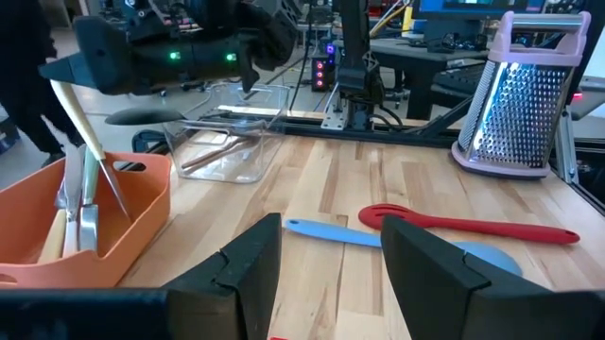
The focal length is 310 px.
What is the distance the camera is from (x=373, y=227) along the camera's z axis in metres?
0.403

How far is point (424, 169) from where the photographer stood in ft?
1.820

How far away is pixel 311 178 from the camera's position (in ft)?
1.707

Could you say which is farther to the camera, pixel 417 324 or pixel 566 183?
pixel 566 183

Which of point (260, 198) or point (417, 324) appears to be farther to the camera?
point (260, 198)

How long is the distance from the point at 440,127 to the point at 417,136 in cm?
4.9

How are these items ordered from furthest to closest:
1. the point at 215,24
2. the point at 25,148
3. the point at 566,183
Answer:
1. the point at 25,148
2. the point at 566,183
3. the point at 215,24

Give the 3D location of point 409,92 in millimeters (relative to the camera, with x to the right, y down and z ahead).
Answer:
(331, -256, 967)

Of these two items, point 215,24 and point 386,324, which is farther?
point 215,24

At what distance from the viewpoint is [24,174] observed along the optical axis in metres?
2.280

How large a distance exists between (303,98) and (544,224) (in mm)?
3305

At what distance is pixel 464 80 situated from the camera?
32.32 inches

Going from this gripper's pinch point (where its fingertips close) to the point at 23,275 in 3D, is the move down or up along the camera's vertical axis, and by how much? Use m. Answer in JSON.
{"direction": "down", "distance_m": 0.061}

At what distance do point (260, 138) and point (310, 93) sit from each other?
10.995 ft

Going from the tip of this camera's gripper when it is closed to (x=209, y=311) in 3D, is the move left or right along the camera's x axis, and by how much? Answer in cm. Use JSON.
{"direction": "left", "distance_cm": 2.5}

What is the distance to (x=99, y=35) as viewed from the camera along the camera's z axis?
0.842ft

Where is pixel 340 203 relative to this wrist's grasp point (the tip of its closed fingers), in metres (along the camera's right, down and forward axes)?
(0.043, 0.026, 0.345)

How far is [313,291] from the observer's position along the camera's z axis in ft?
1.029

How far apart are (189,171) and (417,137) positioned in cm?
45.6

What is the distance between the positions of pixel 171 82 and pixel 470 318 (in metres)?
0.350

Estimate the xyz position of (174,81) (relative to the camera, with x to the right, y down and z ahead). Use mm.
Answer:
(-142, -100, 332)

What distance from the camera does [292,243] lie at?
1.238 feet

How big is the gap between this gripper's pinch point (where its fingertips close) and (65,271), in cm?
26.3

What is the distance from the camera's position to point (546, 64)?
45.9 centimetres

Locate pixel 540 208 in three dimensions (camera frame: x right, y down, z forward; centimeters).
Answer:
(34.9, 5.2, 45.0)

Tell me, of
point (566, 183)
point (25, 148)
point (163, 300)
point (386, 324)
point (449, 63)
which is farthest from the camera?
point (25, 148)

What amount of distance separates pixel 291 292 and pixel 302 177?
24.0cm
